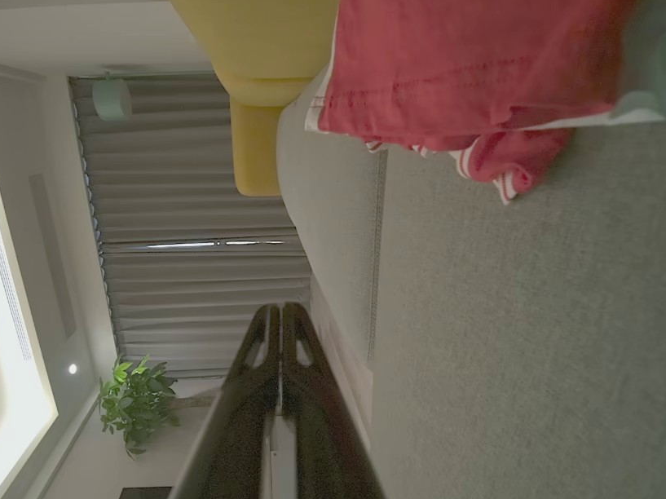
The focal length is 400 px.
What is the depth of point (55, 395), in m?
3.496
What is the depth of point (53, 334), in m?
3.492
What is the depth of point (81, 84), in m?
3.291
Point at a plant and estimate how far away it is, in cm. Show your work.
Location: (136, 395)
Edge pixels: (104, 426), (167, 376)
Apparent size = √((167 − 104)² + (426 − 376)²) = 80 px
Real size ≈ 69.5 cm
Distance = focal length × real size / apparent size = 400 × 69.5 / 80 = 347.5 cm
